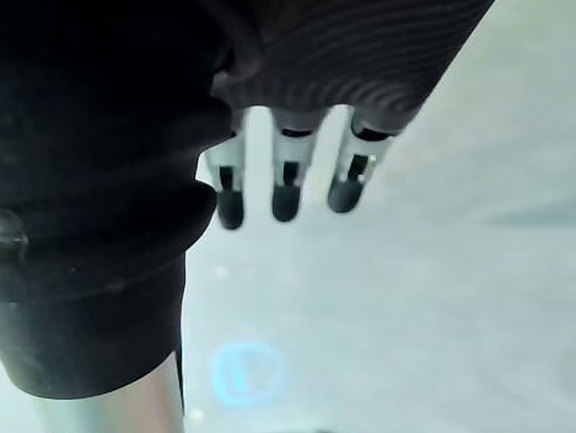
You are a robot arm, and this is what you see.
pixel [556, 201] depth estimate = 16.6 centimetres.
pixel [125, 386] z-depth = 6.4 centimetres.
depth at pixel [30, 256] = 4.8 centimetres.
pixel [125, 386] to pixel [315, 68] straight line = 7.3 centimetres.
